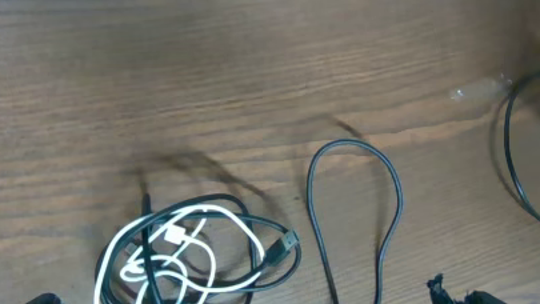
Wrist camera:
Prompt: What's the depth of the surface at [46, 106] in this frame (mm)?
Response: 360 millimeters

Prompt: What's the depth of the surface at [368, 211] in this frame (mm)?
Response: 408 millimeters

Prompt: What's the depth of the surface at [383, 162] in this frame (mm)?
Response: 422 millimeters

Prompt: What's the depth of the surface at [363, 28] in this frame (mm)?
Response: 452 millimeters

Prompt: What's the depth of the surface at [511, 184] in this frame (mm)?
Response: 452 millimeters

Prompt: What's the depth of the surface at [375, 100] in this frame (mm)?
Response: 436 millimeters

